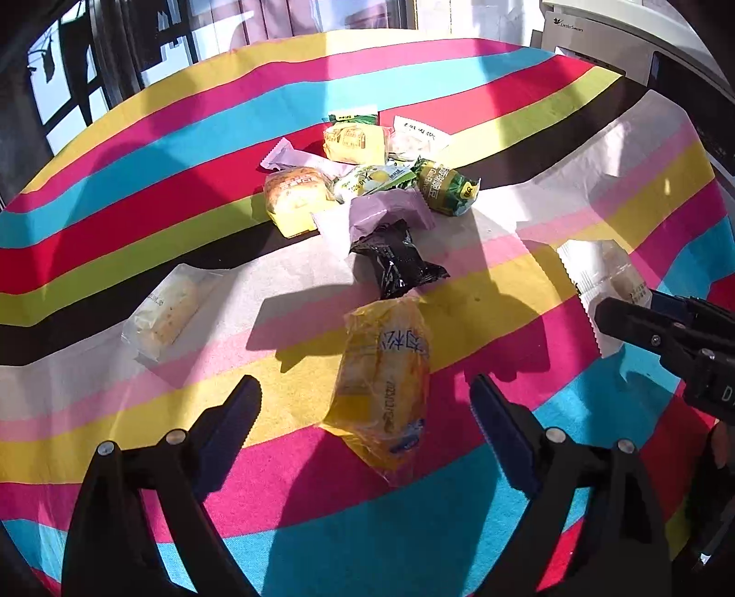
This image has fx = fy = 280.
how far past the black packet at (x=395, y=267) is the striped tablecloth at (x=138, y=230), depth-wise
5.8 centimetres.

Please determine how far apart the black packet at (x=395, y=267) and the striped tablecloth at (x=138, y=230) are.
26.1 centimetres.

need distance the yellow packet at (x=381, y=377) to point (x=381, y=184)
15.4 centimetres.

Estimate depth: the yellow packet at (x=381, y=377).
9.6 centimetres.

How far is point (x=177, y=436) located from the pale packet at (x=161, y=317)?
11.9 centimetres.

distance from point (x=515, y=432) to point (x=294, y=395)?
10.3 centimetres.

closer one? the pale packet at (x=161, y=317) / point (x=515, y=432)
Point (x=515, y=432).

